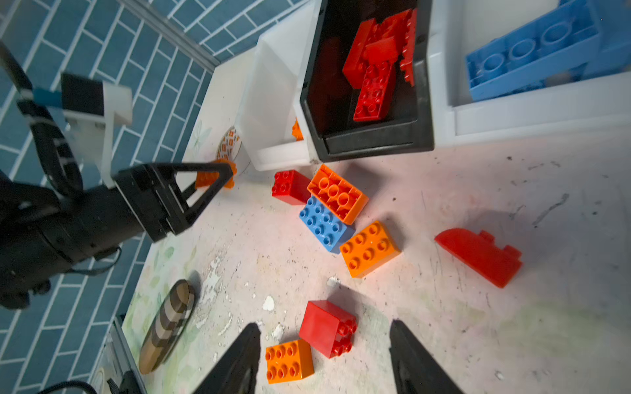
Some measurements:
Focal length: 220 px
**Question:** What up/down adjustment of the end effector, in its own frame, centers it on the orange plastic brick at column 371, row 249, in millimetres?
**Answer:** Down 39 millimetres

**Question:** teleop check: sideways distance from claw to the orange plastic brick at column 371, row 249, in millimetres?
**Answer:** Right 48 millimetres

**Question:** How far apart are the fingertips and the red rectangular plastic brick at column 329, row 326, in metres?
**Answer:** 0.115 metres

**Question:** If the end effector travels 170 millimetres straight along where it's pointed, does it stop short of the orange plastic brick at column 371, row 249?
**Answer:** No

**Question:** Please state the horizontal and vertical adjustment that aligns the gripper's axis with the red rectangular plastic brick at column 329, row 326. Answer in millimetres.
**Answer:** Right 9 millimetres; down 91 millimetres

